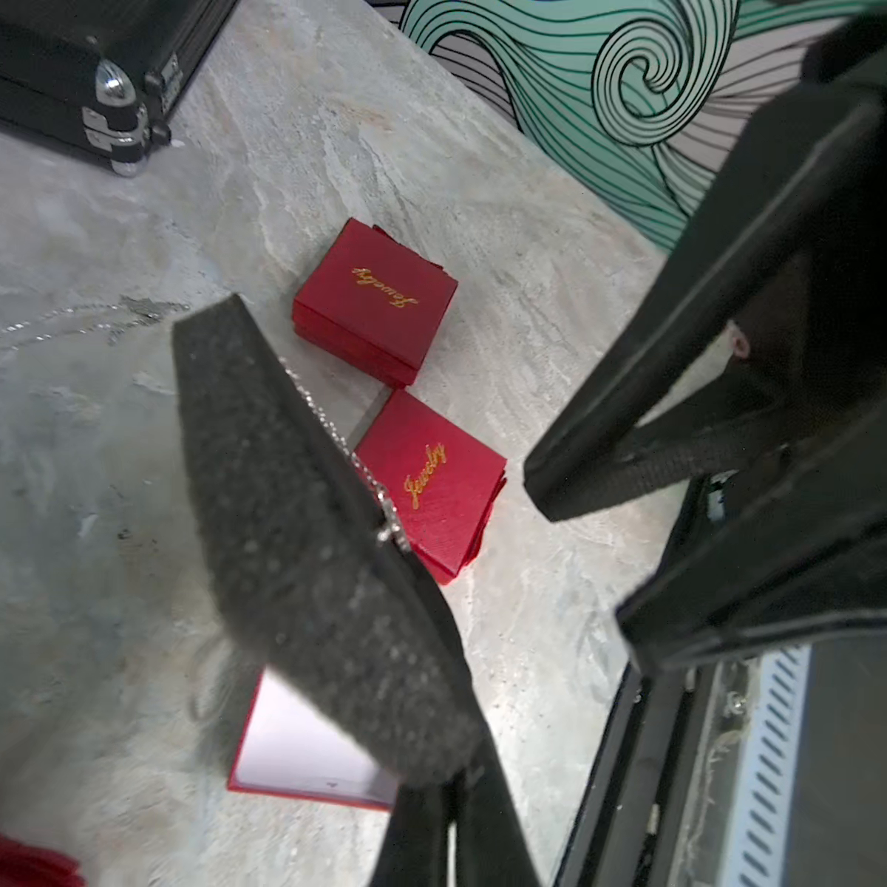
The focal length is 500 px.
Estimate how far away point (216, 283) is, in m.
0.323
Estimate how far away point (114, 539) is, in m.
0.244
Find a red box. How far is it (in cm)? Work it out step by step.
Pixel: (374, 300)
Opposite edges: (316, 269), (434, 335)
Span in pixels = sqrt((434 - 316)^2 + (335 - 269)^2) = 135 px
Real span ≈ 8.2 cm
Depth = focal length * real span / span in pixels = 500 * 8.2 / 135 = 30.4 cm
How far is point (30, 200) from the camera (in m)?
0.302
